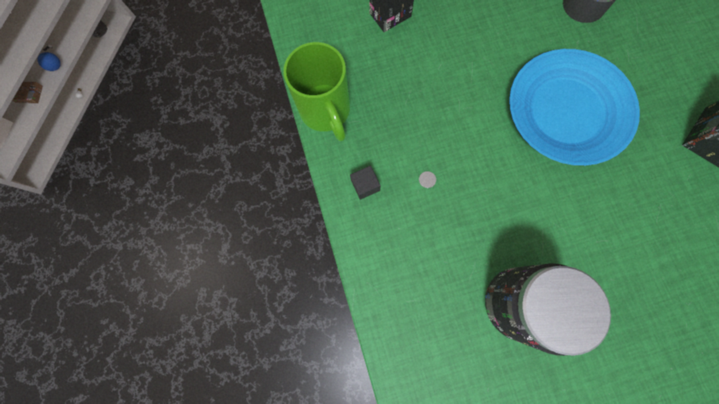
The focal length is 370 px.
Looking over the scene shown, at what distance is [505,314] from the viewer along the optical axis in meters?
0.376

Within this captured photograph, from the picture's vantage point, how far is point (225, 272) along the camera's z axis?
137.0 centimetres

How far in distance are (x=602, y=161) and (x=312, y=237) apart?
3.476ft

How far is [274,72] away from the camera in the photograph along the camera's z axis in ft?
5.062

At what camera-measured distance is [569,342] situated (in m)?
0.329

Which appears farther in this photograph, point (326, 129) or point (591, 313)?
point (326, 129)

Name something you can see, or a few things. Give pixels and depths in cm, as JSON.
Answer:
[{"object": "mug", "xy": [317, 78], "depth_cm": 49.4}, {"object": "jar", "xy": [549, 308], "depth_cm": 33.6}, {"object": "block", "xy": [365, 182], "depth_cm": 45.3}, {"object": "plate", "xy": [574, 107], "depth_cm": 49.2}]

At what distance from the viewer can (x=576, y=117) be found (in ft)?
1.604

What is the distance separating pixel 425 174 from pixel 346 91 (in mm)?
144

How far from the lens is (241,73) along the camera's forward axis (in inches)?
60.90

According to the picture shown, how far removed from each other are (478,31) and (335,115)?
26.6 cm

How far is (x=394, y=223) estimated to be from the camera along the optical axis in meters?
0.470

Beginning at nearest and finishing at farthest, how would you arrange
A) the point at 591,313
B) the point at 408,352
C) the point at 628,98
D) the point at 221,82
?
the point at 591,313, the point at 408,352, the point at 628,98, the point at 221,82

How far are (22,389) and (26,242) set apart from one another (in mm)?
525

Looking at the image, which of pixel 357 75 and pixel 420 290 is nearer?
pixel 420 290

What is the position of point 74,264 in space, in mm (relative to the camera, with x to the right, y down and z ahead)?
(-1069, 233, 1394)

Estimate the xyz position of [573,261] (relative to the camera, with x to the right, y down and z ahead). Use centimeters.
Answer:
(26.0, 7.3, 45.3)

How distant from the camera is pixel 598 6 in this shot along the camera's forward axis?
49.2cm
